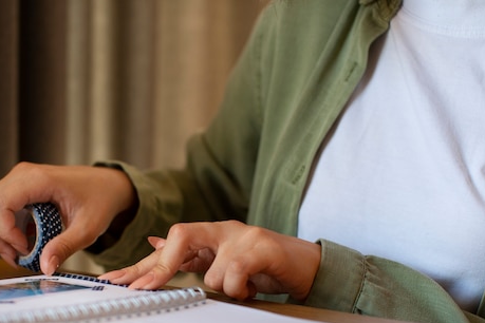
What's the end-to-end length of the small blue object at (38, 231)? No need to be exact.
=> That's around 56 millimetres.
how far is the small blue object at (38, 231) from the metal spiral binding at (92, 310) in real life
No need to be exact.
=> 240 millimetres or so.
